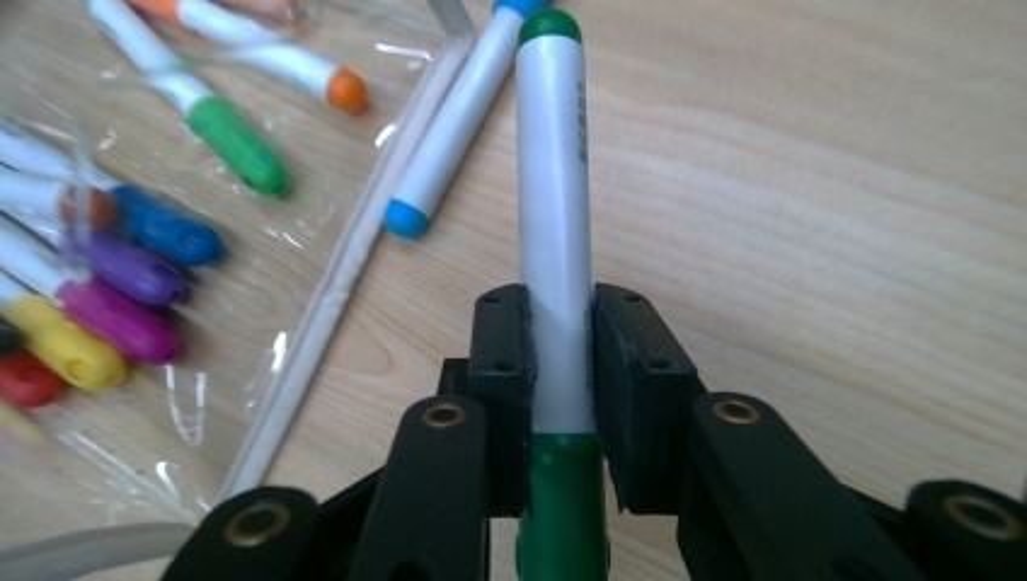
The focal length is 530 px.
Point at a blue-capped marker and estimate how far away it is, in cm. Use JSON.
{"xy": [425, 177], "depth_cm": 17.9}
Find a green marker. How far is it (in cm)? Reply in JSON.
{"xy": [219, 127], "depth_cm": 19.3}
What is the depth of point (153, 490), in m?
0.181
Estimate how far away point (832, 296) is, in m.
0.166
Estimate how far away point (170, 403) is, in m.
0.188
